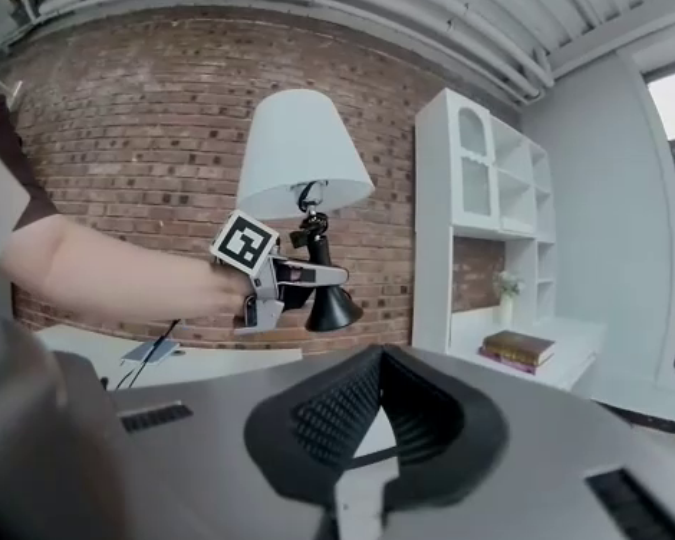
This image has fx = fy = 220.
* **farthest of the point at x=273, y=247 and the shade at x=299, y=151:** point at x=273, y=247
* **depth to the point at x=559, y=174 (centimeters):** 102
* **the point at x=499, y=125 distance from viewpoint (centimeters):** 81
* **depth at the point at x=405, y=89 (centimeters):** 98
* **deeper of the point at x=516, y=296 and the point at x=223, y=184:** point at x=516, y=296
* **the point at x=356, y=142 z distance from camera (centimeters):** 94
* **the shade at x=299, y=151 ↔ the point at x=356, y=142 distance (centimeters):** 86
